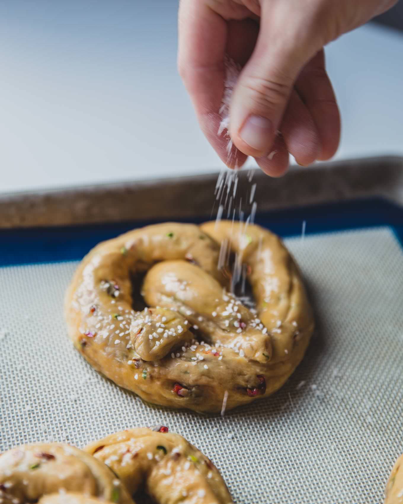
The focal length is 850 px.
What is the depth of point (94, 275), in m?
0.385
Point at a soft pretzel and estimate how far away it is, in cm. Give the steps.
Location: (190, 314)
Edges: (65, 304), (311, 326)
Size in the image = sqrt((311 - 65)^2 + (326 - 304)^2) = 247 px
True size: about 10.8 cm
Distance from the camera = focal length * true size / size in the image = 850 * 10.8 / 247 = 37.2 cm
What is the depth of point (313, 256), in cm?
45.3
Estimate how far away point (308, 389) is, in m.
0.376
